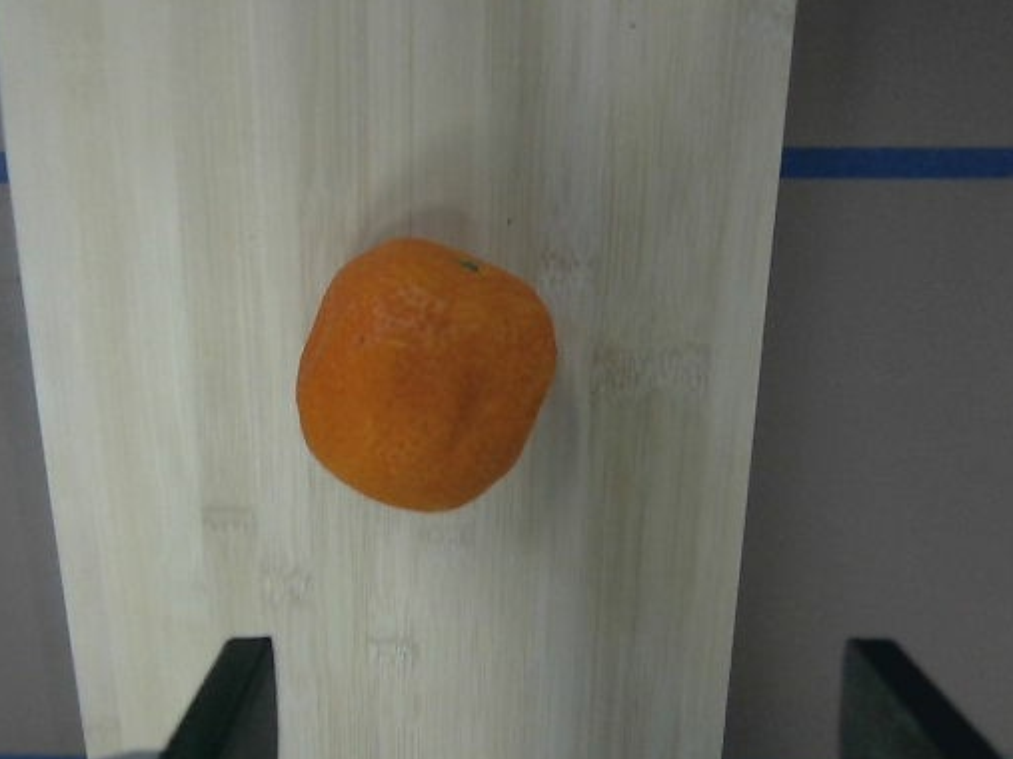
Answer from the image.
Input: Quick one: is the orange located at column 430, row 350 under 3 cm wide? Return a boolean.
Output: false
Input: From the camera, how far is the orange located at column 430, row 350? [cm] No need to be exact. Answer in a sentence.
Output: As far as I can tell, the orange located at column 430, row 350 is 21 cm from the camera.
